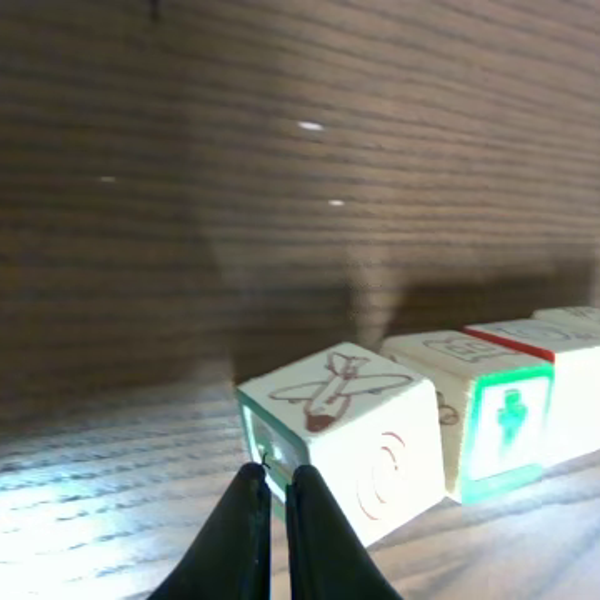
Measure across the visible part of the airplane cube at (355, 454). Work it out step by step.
Physical span ≈ 3.9 cm
Opposite edges: (315, 355), (387, 533)
Span in pixels = sqrt((387 - 315)^2 + (533 - 355)^2) = 192 px
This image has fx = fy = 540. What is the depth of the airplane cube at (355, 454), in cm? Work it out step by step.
Distance from the camera = focal length * physical span / span in pixels = 540 * 3.9 / 192 = 11.0 cm
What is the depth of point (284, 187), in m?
0.116
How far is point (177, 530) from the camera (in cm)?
12.0
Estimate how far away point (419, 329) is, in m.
0.145
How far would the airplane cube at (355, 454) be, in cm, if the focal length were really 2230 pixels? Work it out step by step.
Distance from the camera = focal length * physical span / span in pixels = 2230 * 3.9 / 192 = 45.3 cm
